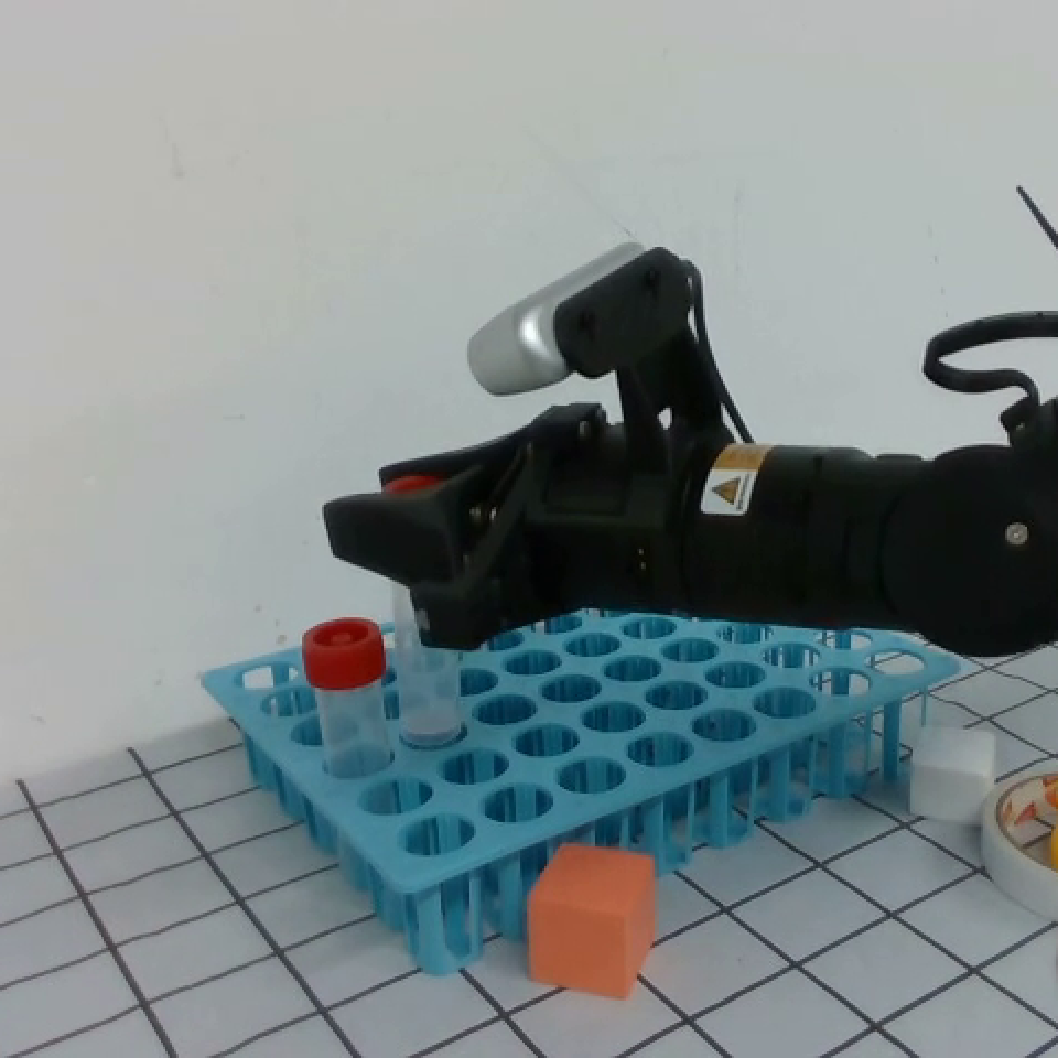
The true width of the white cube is 3.6 cm.
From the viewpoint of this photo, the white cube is 58.4 cm away.
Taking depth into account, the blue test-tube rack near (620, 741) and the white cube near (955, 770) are 15.2 cm apart.
